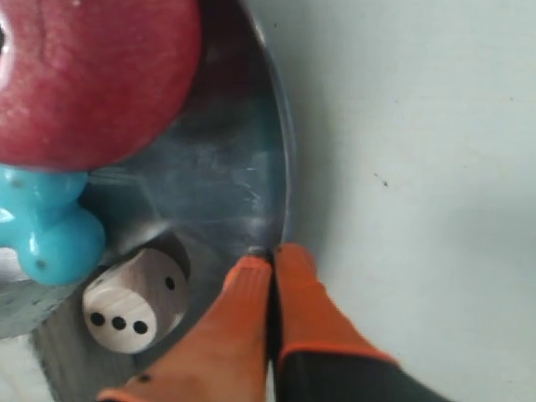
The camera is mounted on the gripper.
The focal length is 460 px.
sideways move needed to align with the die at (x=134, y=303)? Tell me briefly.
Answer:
Something like 0.049 meters left.
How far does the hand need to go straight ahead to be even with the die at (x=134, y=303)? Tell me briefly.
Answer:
Estimated 0.035 meters.
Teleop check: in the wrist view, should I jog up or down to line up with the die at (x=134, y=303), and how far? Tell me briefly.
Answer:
Offset is 0.032 meters down.
